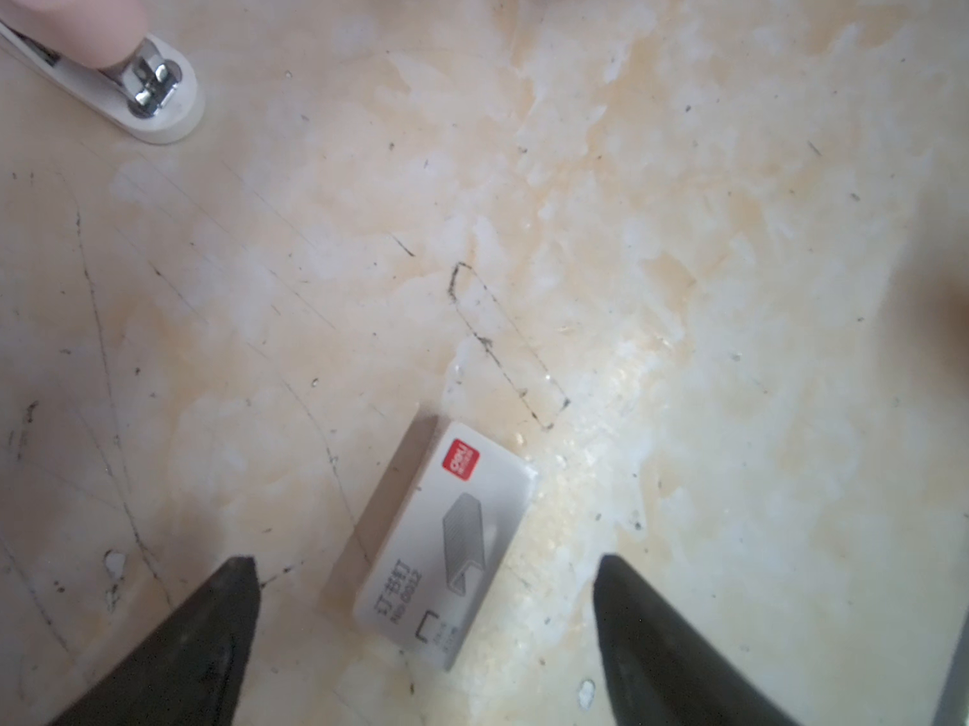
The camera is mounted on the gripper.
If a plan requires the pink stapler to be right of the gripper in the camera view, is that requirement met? no
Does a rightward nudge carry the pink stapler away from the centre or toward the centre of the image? toward the centre
